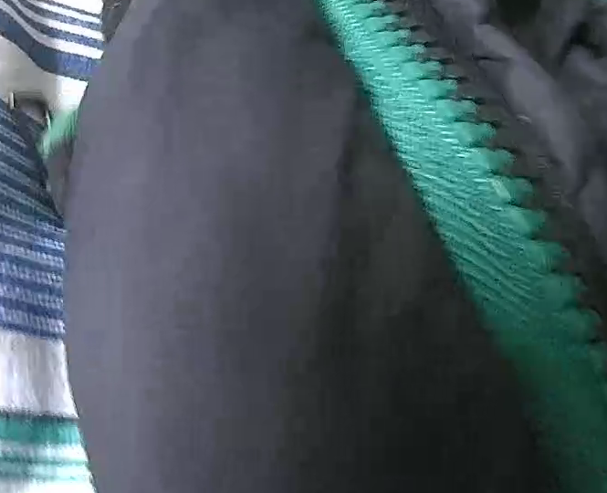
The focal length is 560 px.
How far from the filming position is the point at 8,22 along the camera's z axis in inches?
5.60

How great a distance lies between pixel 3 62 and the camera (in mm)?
138

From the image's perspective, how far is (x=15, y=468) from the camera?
0.333 feet

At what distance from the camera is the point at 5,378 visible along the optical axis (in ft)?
0.35

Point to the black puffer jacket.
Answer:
[307,358]

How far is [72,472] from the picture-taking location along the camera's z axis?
107mm

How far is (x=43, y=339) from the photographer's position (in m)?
0.12
